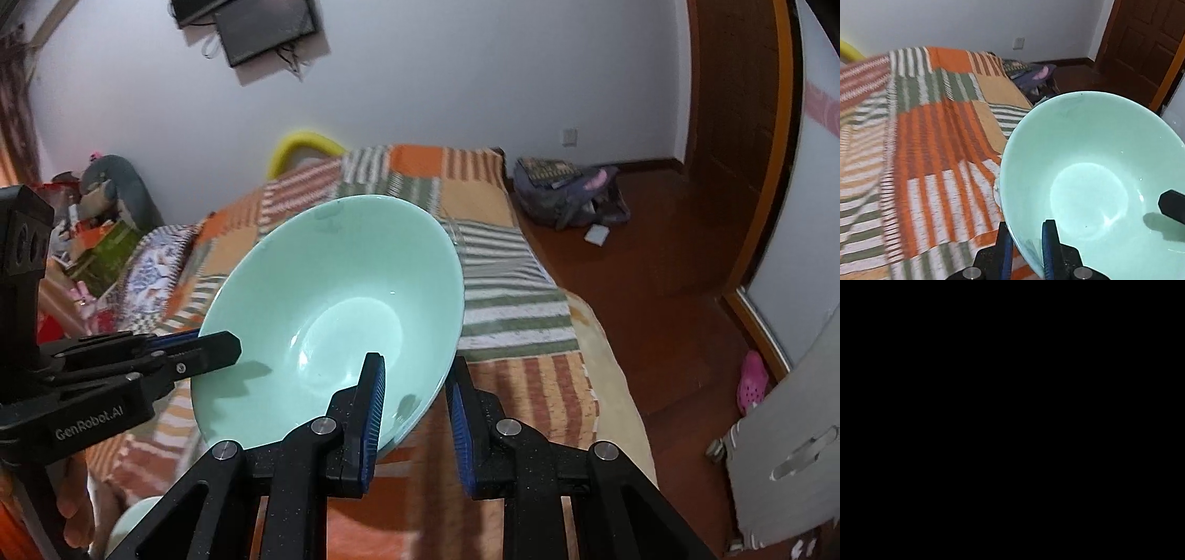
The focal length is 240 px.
Operator: I'm trying to figure out how much farther back the point at (840, 216) is than the point at (1103, 190). Any idea? Reply in plain English.
Robot: The distance from the camera to the point at (840, 216) minus the distance to the point at (1103, 190) comes out to 71 mm.
Operator: The bed seen at (875, 166) is how far from the camera? Reply in plain English.
Robot: From the viewpoint of this photo, the bed seen at (875, 166) is 309 mm away.
Operator: Give me the range from the camera to the bowl seen at (1100, 184). Reply in plain English.
Robot: The camera sees the bowl seen at (1100, 184) at a depth of 171 mm.
Operator: Quick one: depth of the point at (990, 16)? Reply in plain English.
Robot: The distance from the camera to the point at (990, 16) is 1371 mm.
